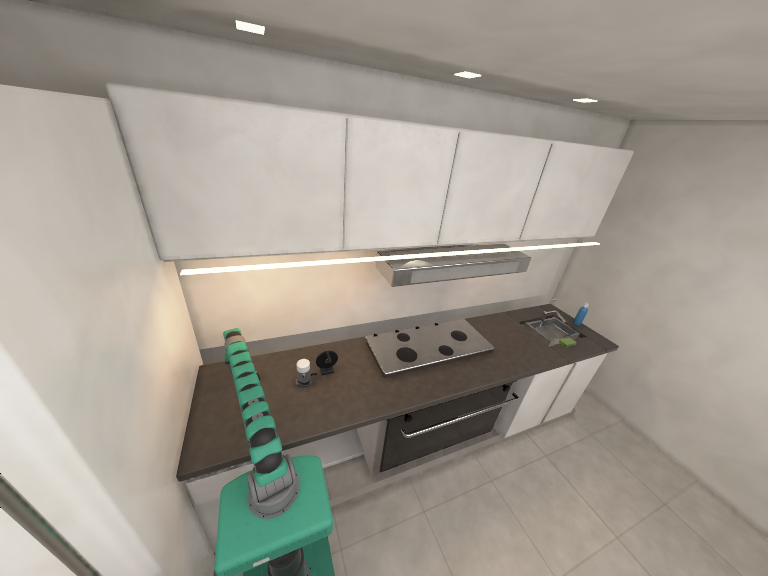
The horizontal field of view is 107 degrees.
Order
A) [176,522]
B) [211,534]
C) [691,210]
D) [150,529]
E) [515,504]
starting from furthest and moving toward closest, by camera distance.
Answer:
[691,210] > [515,504] > [211,534] > [176,522] > [150,529]

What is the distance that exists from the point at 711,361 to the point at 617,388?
0.804 metres

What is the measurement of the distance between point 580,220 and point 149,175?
9.234ft

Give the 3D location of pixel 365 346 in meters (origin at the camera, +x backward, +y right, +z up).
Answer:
(-2.081, -0.136, -0.431)

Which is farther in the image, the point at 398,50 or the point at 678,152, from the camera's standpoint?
the point at 678,152

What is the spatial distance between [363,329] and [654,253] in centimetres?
263.9

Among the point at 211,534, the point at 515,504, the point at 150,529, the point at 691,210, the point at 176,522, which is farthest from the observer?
the point at 691,210

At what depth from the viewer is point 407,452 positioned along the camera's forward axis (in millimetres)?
2085

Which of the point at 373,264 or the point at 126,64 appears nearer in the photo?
the point at 126,64

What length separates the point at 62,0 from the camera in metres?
1.042

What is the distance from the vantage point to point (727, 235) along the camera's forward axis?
2.071 meters

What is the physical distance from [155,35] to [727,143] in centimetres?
355.9

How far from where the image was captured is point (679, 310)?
235.9cm

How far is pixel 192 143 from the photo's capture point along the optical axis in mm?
1158

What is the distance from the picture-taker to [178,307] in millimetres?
1518

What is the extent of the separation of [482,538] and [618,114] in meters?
3.363

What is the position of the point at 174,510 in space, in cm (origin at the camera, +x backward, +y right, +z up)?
(-118.0, -87.6, -93.0)

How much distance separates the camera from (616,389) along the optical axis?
286.5 cm

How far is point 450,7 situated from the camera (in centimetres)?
76.2

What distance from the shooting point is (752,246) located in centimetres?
197.0

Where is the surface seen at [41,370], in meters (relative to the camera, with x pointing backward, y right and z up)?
(-0.599, -0.726, -0.175)

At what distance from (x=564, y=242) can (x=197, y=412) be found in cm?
324.2

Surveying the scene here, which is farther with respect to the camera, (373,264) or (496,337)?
(496,337)
